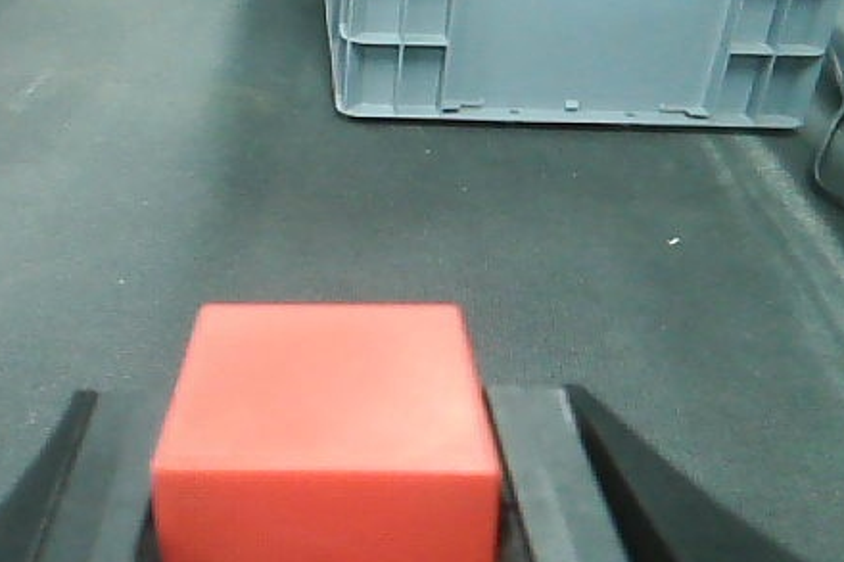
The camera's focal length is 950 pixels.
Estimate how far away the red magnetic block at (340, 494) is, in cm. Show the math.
Real size ≈ 3.2 cm
Endpoints: (154, 494), (499, 494)
Size in pixels = 499 - 154 = 345 px
Depth = focal length * real size / size in pixels = 950 * 3.2 / 345 = 8.8 cm
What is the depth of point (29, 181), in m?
0.68
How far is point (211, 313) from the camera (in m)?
0.12
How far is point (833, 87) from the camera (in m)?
0.89
